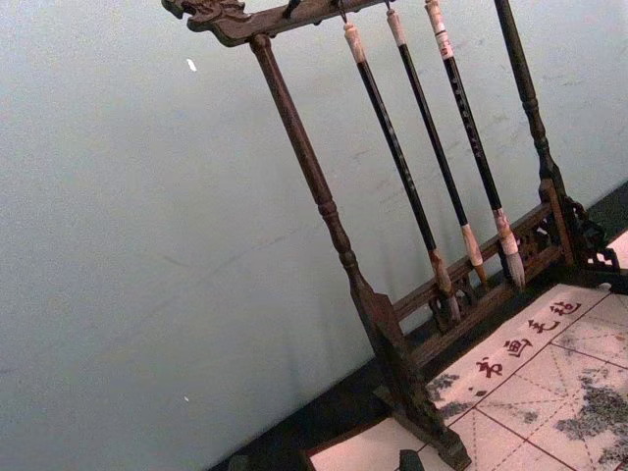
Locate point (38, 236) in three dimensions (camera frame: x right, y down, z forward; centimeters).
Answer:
(-21.5, 0.6, 29.8)

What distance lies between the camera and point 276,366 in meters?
0.377

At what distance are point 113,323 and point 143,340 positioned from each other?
0.029 m

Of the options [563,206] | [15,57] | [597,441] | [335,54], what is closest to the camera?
[597,441]

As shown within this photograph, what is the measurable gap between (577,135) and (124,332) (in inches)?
22.18

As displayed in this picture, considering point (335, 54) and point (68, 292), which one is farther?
point (335, 54)

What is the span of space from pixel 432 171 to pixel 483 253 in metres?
0.152

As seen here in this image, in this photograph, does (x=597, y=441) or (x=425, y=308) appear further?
(x=425, y=308)

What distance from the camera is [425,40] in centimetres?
39.8

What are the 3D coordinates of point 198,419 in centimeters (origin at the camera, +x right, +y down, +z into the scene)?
(-10.9, 17.7, 35.8)

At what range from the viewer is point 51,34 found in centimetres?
28.3

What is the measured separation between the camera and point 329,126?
0.370 meters

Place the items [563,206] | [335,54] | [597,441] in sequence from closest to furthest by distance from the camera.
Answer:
1. [597,441]
2. [563,206]
3. [335,54]

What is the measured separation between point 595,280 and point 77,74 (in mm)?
435

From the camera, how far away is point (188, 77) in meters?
0.319

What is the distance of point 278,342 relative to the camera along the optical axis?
375 millimetres

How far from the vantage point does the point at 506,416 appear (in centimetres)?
23.9

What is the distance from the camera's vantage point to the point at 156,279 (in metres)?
0.331

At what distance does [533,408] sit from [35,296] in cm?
36.5

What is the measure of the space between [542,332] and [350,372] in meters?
0.196

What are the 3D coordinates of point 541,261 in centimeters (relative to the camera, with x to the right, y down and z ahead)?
(18.6, 2.6, 31.6)

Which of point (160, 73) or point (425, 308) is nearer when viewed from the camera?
point (160, 73)

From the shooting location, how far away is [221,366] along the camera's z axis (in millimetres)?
358
